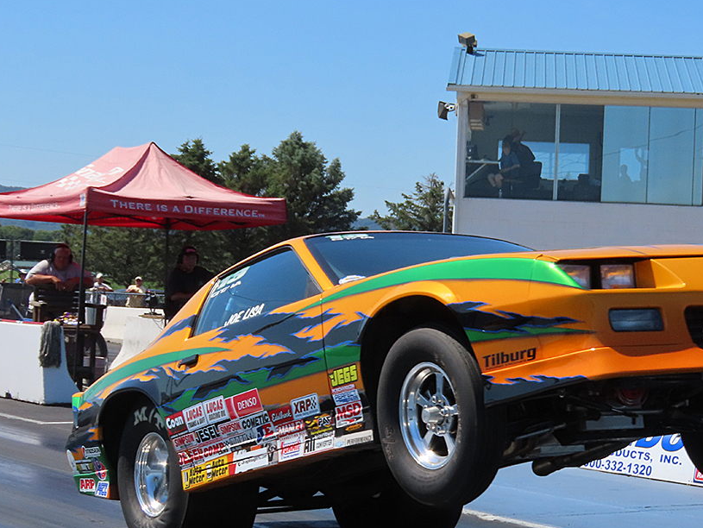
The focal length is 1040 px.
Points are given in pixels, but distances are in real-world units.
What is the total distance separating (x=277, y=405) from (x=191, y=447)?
715 millimetres

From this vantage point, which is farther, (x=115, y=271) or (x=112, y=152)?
(x=115, y=271)

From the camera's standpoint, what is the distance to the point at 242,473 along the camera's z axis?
16.4 feet

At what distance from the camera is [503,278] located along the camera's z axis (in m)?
3.99

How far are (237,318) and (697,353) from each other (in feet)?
8.08

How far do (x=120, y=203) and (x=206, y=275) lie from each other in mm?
1736

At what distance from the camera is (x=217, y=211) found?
16625 mm

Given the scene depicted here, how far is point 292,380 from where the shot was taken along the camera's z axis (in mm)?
4785

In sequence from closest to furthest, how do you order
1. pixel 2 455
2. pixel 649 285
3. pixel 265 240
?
1. pixel 649 285
2. pixel 2 455
3. pixel 265 240

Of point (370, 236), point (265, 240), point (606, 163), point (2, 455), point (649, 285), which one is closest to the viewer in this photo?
point (649, 285)

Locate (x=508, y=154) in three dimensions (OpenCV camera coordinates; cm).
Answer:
(401, -279, 2634)

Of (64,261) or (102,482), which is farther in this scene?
(64,261)

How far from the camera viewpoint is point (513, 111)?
1037 inches

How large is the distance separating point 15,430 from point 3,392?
12.8ft

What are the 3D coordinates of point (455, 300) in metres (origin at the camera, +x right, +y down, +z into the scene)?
(0.41, 0.14, 4.04)

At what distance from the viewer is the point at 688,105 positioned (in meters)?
26.2

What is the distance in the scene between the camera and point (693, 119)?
26.3 meters

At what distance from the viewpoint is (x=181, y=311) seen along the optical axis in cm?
612

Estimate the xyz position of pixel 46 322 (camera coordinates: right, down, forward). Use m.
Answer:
(-4.39, 0.84, 15.19)

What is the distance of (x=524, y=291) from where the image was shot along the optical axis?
12.8ft

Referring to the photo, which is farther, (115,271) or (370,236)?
(115,271)

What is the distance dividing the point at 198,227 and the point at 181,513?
41.8 ft

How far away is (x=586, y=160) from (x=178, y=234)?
4431 centimetres
